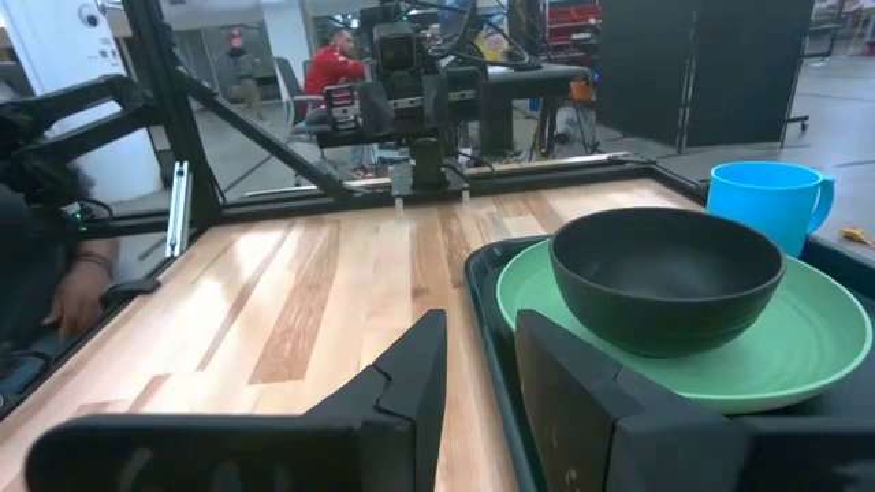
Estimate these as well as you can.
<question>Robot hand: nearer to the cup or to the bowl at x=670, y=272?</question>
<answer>The bowl.</answer>
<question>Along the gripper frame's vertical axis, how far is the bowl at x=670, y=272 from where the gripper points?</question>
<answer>8.8 cm down.</answer>
